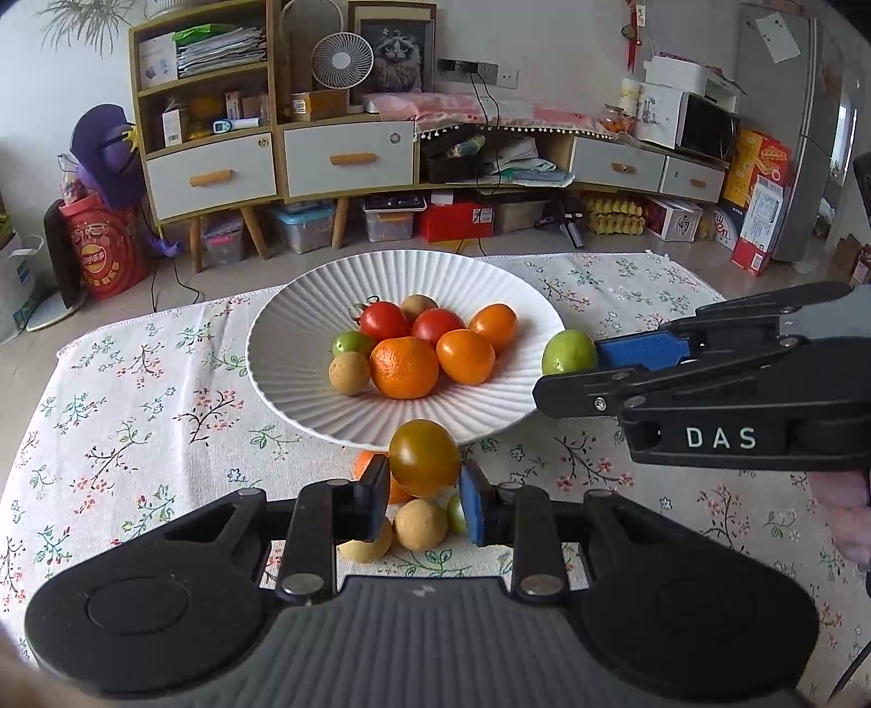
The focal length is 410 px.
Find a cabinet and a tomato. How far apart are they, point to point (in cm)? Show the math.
Cabinet: at (218, 175), depth ≈ 88.3 cm
Tomato: at (425, 458), depth ≈ 15.1 cm
Difference in the image plane ≈ 77.6 cm
Depth difference = 88.3 - 15.1 = 73.2 cm
Distance = √(difference in the image plane² + depth difference²) = √(77.6² + 73.2²) = 106.7 cm
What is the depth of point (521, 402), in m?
0.22
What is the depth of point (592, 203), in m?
1.32
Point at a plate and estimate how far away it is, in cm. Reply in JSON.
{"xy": [305, 305], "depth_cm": 29.4}
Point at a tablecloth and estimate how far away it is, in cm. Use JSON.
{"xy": [136, 392], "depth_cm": 26.3}
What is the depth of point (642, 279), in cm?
42.5
